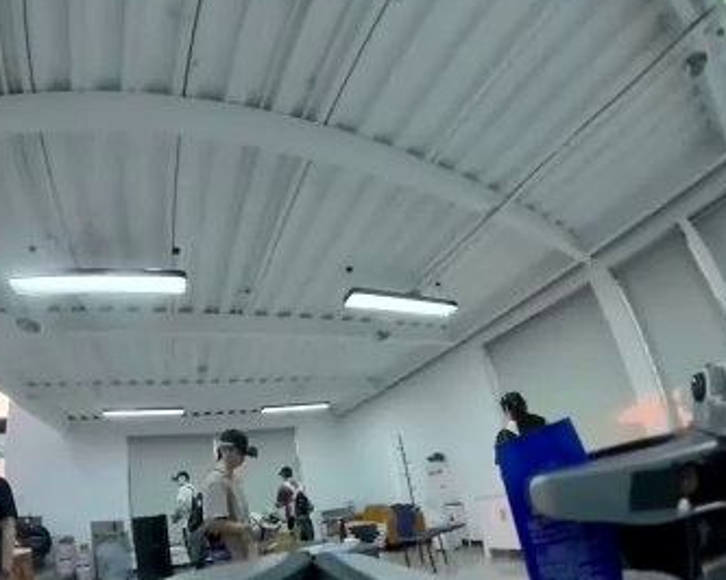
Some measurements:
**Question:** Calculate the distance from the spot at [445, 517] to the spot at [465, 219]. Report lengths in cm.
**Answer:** 372.1 cm

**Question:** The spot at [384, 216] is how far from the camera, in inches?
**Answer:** 97.9 in

